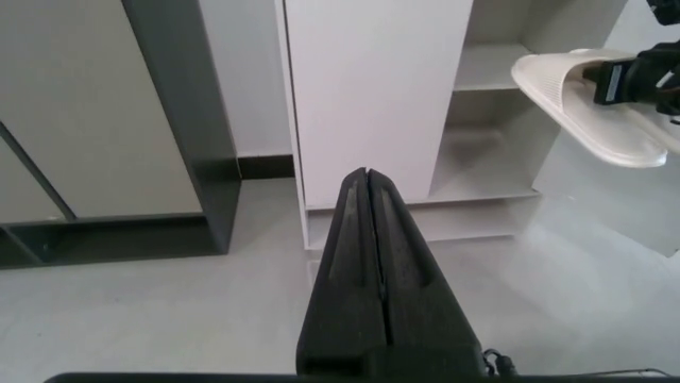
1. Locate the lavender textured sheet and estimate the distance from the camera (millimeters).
Not visible.
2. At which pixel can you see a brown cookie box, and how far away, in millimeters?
Brown cookie box not found.
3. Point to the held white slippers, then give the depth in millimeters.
(579, 114), 327 mm
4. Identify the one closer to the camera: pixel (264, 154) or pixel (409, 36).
Pixel (409, 36).
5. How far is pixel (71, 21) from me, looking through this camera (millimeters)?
386 mm.
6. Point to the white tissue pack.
Not visible.
